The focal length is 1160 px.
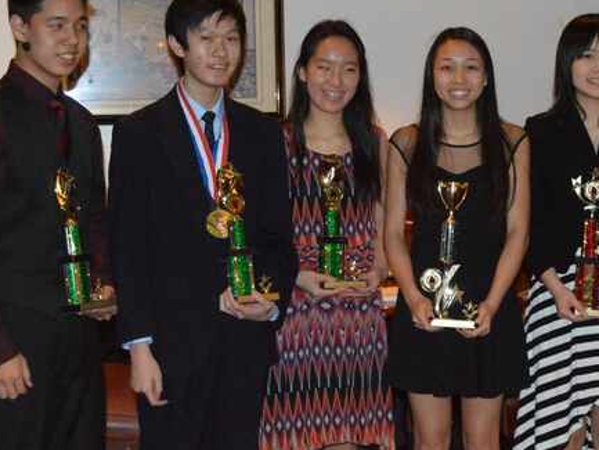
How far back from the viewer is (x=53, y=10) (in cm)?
281

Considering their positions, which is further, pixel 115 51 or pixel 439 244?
pixel 115 51

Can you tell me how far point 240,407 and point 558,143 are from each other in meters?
1.12

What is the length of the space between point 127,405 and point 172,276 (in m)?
1.64

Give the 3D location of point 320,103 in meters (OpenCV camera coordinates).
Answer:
(0.06, -0.33, 3.11)

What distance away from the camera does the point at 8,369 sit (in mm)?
2731

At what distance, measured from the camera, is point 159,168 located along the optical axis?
2875mm

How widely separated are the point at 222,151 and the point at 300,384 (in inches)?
26.4

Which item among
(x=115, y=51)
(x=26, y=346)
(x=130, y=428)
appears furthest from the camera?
(x=115, y=51)

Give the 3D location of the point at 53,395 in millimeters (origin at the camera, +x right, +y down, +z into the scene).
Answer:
(-615, 425, 2883)

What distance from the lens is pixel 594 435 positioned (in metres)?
3.26

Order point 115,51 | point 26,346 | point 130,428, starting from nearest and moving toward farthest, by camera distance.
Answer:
point 26,346 < point 130,428 < point 115,51

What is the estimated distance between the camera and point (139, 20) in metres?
5.33

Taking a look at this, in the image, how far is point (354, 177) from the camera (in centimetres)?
315

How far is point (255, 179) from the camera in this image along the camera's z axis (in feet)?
9.79

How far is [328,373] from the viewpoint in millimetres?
3139

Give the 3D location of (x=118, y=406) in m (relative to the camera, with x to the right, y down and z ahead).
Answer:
(-0.68, 0.68, 4.35)

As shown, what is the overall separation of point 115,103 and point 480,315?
9.18 feet

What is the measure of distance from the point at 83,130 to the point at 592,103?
1.37 m

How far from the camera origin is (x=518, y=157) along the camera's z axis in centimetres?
313

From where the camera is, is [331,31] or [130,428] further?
[130,428]

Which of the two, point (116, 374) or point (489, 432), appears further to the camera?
point (116, 374)

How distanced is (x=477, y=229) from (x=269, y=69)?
102 inches
